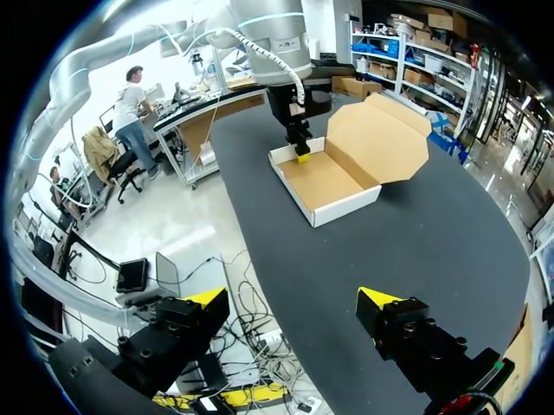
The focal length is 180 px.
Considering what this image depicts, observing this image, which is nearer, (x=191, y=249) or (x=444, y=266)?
(x=444, y=266)

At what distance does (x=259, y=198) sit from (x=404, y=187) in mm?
318

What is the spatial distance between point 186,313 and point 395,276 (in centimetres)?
27.6

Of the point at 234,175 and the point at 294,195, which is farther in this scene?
the point at 234,175

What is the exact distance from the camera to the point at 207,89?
4.198 feet

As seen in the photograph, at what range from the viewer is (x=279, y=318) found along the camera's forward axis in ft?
0.73

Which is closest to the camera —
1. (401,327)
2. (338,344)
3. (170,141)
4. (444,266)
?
(401,327)

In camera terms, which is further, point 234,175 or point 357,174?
point 234,175

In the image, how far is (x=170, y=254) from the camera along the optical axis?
42.26 inches

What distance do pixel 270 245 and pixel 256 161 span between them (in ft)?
0.79

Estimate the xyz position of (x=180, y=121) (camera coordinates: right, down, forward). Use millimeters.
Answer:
(-824, -754, 1032)

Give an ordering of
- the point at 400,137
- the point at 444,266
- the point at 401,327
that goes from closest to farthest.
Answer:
the point at 401,327 < the point at 444,266 < the point at 400,137

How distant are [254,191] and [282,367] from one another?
85.7 centimetres

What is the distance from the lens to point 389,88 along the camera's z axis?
2.09m

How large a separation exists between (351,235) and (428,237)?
15.9cm

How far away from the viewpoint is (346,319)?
214 millimetres

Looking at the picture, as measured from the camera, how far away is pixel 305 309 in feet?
0.75

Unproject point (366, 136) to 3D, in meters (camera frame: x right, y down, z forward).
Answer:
(0.161, -0.180, 0.329)

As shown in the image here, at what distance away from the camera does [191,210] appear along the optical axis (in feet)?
4.57

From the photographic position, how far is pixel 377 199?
32.8 cm

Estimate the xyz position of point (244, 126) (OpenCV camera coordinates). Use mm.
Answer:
(-162, -338, 570)

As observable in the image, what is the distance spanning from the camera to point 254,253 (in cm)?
28.6

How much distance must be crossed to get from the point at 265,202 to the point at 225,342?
2.578ft
